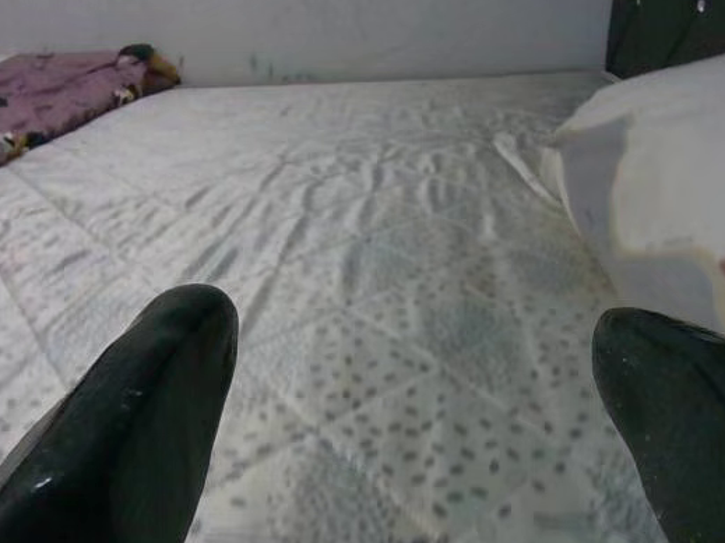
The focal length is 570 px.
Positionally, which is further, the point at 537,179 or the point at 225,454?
the point at 537,179

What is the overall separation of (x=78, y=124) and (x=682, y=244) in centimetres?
115.3

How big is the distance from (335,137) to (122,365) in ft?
2.962

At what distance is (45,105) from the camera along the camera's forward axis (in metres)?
1.212

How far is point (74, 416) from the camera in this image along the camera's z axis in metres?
0.064

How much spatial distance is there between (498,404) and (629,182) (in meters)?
0.196

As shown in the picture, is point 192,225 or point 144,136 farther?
point 144,136

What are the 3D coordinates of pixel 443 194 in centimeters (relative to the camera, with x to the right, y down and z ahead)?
(9.8, -9.3, 69.0)

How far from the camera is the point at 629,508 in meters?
0.278

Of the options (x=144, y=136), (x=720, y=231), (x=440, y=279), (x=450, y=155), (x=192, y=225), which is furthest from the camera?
(x=144, y=136)

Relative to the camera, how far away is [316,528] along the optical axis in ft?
0.906

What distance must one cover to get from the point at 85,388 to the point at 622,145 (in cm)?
46.3

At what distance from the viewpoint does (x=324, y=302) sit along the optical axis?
18.65 inches

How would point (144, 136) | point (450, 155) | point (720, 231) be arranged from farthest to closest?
1. point (144, 136)
2. point (450, 155)
3. point (720, 231)

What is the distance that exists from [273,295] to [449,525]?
266 millimetres

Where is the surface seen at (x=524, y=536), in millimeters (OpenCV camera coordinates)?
(78, 128, 267)

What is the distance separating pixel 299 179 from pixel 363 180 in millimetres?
88

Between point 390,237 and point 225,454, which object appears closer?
point 225,454

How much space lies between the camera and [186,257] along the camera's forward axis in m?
0.566

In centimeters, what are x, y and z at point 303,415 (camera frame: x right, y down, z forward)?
(-3.6, 8.9, 35.0)

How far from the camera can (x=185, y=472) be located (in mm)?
79

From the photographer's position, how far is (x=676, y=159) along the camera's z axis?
36.7 cm

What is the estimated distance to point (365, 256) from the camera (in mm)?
548
